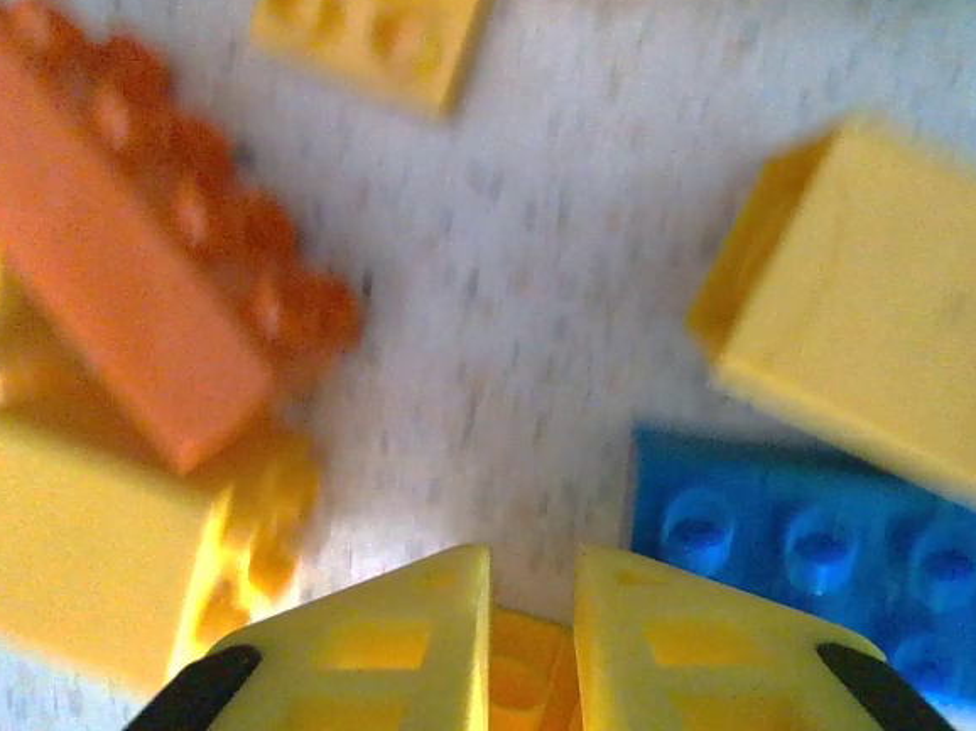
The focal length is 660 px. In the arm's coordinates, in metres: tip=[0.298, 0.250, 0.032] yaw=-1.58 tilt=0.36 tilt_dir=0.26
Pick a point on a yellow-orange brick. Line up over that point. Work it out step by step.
Yellow-orange brick: pixel (527, 664)
Spot straight below the gripper: (543, 520)
Error right in the picture ≈ -0.002 m
Error up in the picture ≈ -0.022 m
Picture right, in the arm's axes = (cos(yaw), sin(yaw)) = (cos(-1.58), sin(-1.58)) = (-0.009, -1.000)
Picture up, in the arm's axes = (-sin(yaw), cos(yaw)) = (1.000, -0.009)
Move = error right × picture right + error up × picture up = -0.002 × (-0.009, -1.000) + (-0.022) × (1.000, -0.009) = (-0.022, 0.002) m
New position = tip + move = (0.298, 0.250) + (-0.022, 0.002) = (0.276, 0.252) m
Length of the move = √((-0.022)² + 0.002²) = 0.022 m
Already lined up (within 0.02 m)? 0.022 ≥ 0.02, so no
